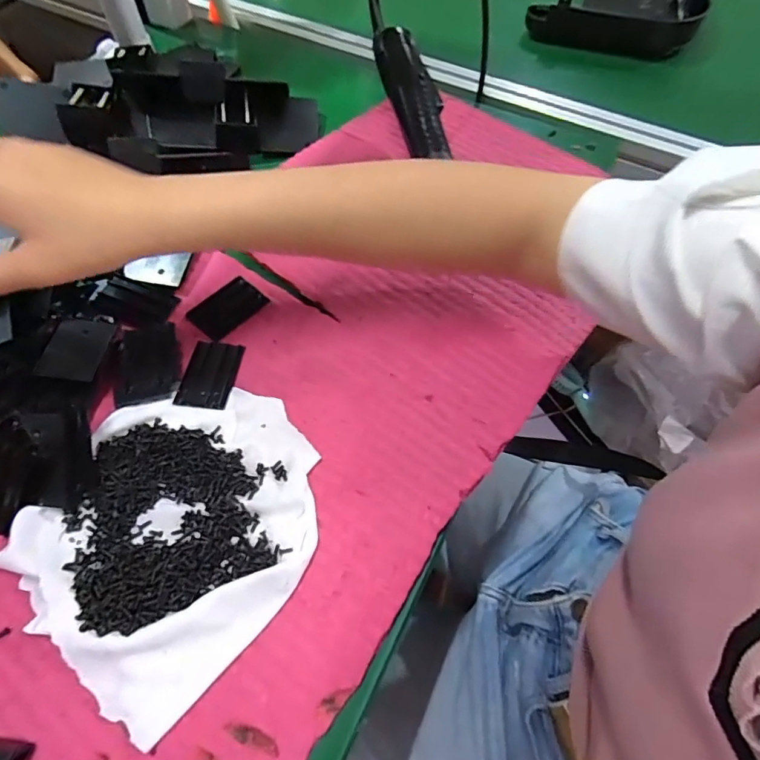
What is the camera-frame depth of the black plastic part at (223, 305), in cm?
37.6
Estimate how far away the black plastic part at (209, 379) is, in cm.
34.6
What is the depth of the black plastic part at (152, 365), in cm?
34.7
